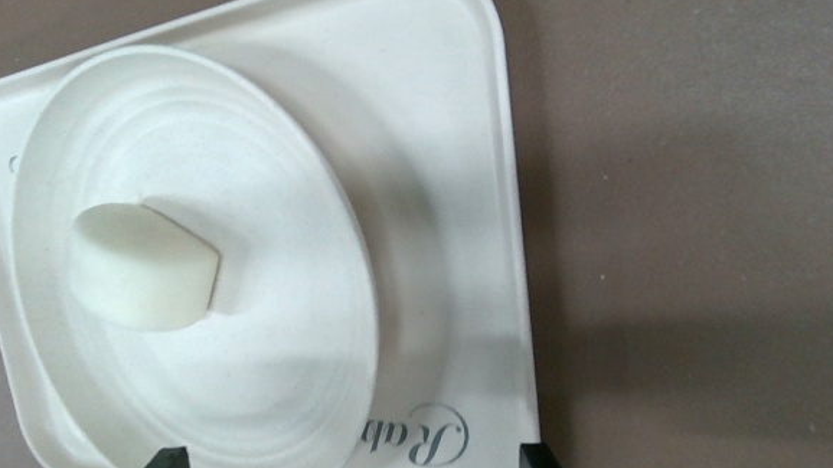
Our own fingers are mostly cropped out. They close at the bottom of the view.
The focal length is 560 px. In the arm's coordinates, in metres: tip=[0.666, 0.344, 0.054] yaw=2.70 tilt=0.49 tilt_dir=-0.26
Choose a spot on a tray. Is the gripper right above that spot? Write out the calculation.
Tray: pixel (454, 166)
Where the gripper would land: (428, 385)
Offset right in the image ≈ 0.010 m
Offset up in the image ≈ 0.081 m
Image right, in the arm's axes = (cos(yaw), sin(yaw)) = (cos(2.70), sin(2.70)) = (-0.904, 0.427)
Image up, in the arm's axes = (-sin(yaw), cos(yaw)) = (-0.427, -0.904)
Move = offset right × image right + offset up × image up = 0.010 × (-0.904, 0.427) + 0.081 × (-0.427, -0.904) = (-0.044, -0.069) m
Target = tip + move = (0.666, 0.344) + (-0.044, -0.069) = (0.622, 0.275) m
Distance to move = √((-0.044)² + (-0.069)²) = 0.082 m
Lined up (within 0.02 m)? 0.082 ≥ 0.02, so no
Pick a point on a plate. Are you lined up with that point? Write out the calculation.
Plate: pixel (267, 337)
Where the gripper would land: (428, 385)
Offset right in the image ≈ -0.073 m
Offset up in the image ≈ 0.009 m
Image right, in the arm's axes = (cos(yaw), sin(yaw)) = (cos(2.70), sin(2.70)) = (-0.904, 0.427)
Image up, in the arm's axes = (-sin(yaw), cos(yaw)) = (-0.427, -0.904)
Move = offset right × image right + offset up × image up = -0.073 × (-0.904, 0.427) + 0.009 × (-0.427, -0.904) = (0.062, -0.039) m
Target = tip + move = (0.666, 0.344) + (0.062, -0.039) = (0.728, 0.305) m
Distance to move = √(0.062² + (-0.039)²) = 0.073 m
Lined up (within 0.02 m)? 0.073 ≥ 0.02, so no
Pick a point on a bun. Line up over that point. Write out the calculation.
Bun: pixel (146, 265)
Where the gripper would land: (428, 385)
Offset right in the image ≈ -0.097 m
Offset up in the image ≈ 0.046 m
Image right, in the arm's axes = (cos(yaw), sin(yaw)) = (cos(2.70), sin(2.70)) = (-0.904, 0.427)
Image up, in the arm's axes = (-sin(yaw), cos(yaw)) = (-0.427, -0.904)
Move = offset right × image right + offset up × image up = -0.097 × (-0.904, 0.427) + 0.046 × (-0.427, -0.904) = (0.068, -0.083) m
Target = tip + move = (0.666, 0.344) + (0.068, -0.083) = (0.734, 0.261) m
Distance to move = √(0.068² + (-0.083)²) = 0.107 m
Lined up before moving (within 0.02 m)? 0.107 ≥ 0.02, so no
